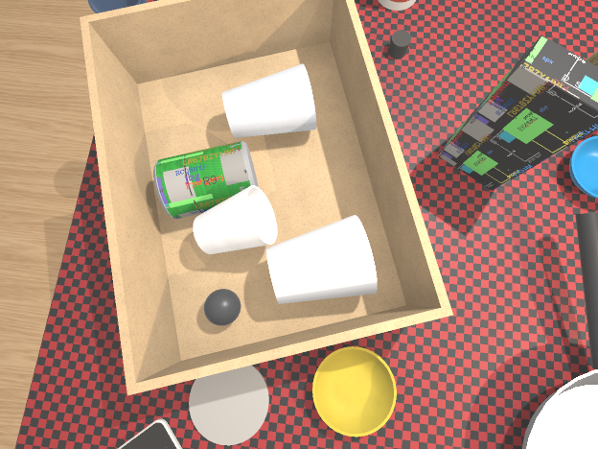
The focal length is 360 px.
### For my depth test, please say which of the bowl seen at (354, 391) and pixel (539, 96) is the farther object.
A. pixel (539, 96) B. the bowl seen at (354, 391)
B

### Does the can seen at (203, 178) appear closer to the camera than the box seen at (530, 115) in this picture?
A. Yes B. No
B

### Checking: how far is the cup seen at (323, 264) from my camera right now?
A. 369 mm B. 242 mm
A

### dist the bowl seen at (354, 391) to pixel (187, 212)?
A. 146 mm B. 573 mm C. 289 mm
C

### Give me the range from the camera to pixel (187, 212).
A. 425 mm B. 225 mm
A

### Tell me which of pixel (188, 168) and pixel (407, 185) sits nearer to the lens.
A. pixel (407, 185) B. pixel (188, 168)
A

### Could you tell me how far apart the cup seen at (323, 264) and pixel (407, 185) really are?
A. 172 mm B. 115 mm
B

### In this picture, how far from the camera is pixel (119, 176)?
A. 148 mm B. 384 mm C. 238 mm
B

